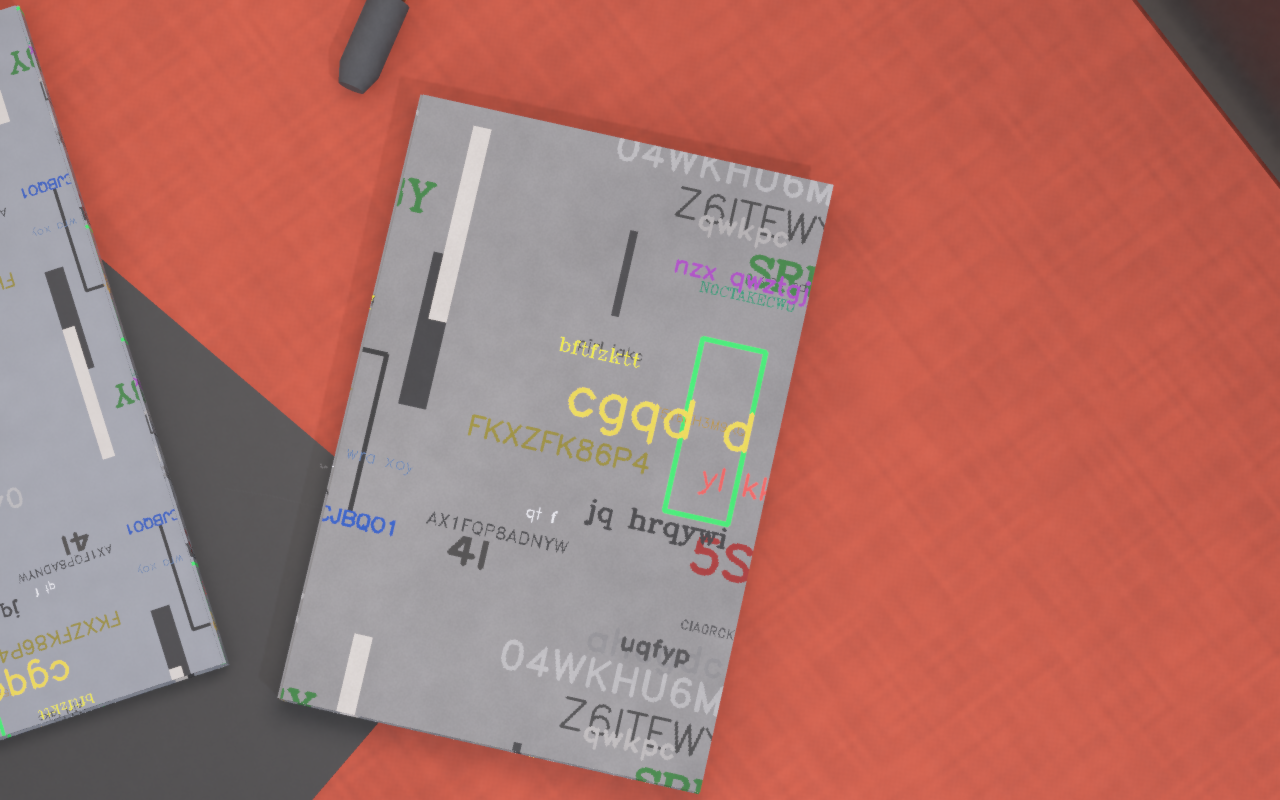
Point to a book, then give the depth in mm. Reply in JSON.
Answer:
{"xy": [557, 444], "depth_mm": 1224}

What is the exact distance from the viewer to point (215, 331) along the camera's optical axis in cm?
124.7

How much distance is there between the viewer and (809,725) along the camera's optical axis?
123.0 cm

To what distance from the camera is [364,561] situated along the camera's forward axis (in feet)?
4.00

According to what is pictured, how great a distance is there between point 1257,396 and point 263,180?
353mm

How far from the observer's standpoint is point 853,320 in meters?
1.25

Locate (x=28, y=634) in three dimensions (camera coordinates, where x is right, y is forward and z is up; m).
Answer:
(-0.207, 1.220, -0.079)

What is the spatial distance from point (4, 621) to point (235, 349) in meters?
0.12

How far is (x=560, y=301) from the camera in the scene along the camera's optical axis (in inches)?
48.47

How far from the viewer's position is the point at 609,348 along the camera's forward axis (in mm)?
1229

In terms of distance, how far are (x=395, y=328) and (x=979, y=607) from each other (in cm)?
22.2

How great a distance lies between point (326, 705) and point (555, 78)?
0.23m

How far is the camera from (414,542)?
48.00 inches

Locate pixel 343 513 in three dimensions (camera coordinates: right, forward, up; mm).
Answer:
(-101, 1220, -38)

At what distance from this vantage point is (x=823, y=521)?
1.24 meters
